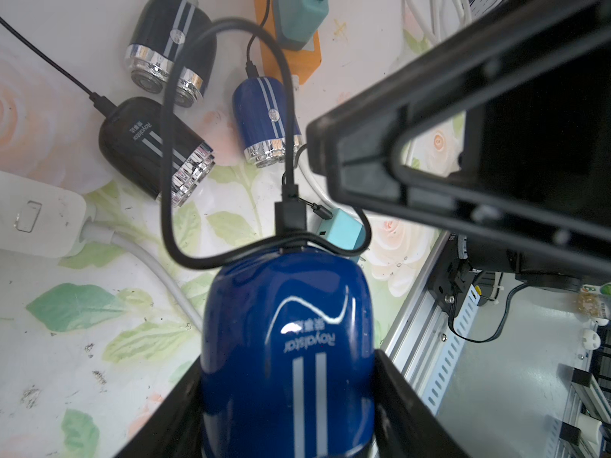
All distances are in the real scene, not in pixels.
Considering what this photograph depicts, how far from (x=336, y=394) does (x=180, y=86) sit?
21.4 cm

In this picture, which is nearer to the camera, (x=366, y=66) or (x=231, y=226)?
(x=231, y=226)

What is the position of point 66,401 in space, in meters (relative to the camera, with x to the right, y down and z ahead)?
(-0.161, 0.109, 0.168)

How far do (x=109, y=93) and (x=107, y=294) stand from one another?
0.459ft

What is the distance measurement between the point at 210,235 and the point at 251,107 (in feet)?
0.350

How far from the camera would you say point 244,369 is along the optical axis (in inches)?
2.66

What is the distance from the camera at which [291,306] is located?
70mm

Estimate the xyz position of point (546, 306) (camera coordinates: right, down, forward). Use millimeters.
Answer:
(471, 142, 532)

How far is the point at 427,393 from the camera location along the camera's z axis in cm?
34.8

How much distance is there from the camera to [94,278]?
177 millimetres

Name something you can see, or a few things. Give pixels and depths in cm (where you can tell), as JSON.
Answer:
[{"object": "black cable", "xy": [168, 222]}, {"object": "black charging plug", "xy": [291, 213]}, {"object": "black shaver", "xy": [148, 147], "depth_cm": 17.0}, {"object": "blue electric shaver", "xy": [288, 337], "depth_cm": 6.9}]

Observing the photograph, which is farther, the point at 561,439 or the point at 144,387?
the point at 561,439

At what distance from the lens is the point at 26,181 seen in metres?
0.142

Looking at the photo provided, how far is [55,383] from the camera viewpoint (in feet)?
0.542

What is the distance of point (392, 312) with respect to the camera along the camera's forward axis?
32.3cm

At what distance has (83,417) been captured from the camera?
17.2cm

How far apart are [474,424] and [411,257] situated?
10.38 inches
